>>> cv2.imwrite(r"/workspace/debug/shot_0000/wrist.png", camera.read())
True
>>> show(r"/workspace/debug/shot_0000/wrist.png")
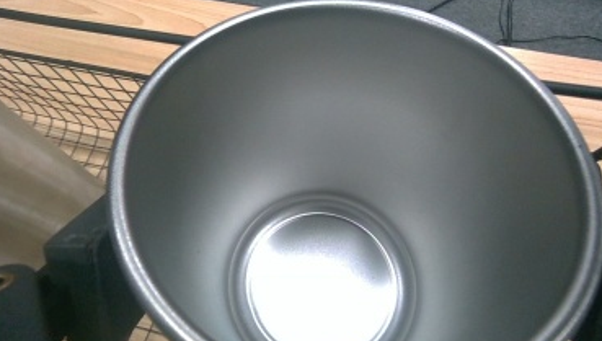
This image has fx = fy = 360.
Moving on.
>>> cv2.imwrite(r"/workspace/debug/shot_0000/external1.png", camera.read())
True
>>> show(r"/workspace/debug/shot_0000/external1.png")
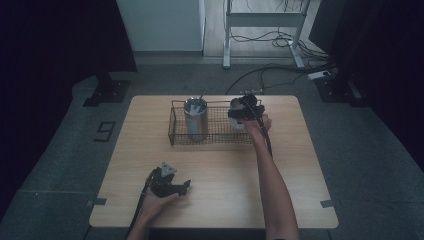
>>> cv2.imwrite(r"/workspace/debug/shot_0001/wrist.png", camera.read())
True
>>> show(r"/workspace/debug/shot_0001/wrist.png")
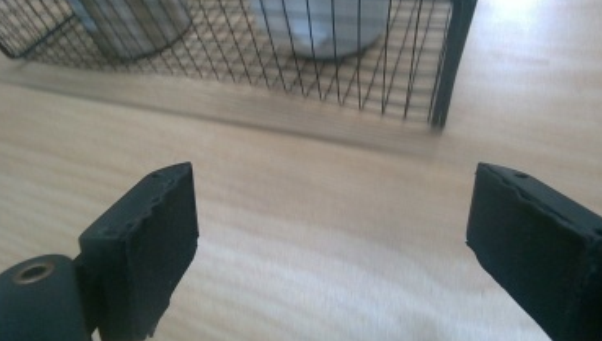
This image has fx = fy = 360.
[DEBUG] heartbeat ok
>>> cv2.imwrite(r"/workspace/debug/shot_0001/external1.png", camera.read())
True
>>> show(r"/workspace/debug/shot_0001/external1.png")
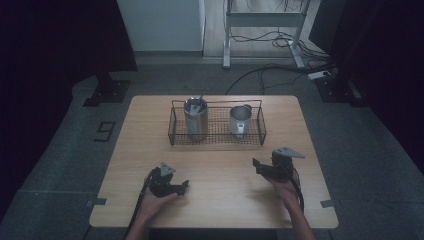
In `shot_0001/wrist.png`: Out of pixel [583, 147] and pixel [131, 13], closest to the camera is pixel [583, 147].
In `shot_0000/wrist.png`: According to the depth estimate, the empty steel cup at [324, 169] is 12.0 centimeters from the camera.
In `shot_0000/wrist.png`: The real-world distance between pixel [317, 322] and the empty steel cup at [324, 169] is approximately 4.8 centimeters.
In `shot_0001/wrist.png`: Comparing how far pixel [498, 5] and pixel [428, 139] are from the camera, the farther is pixel [498, 5].
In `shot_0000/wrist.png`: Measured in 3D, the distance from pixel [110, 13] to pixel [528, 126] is 35.1 centimeters.
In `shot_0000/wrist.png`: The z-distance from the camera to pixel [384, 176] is 11.5 centimeters.
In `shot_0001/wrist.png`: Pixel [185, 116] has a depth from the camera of 24.0 centimeters.
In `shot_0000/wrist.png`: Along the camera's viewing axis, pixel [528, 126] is 7.8 centimeters out.
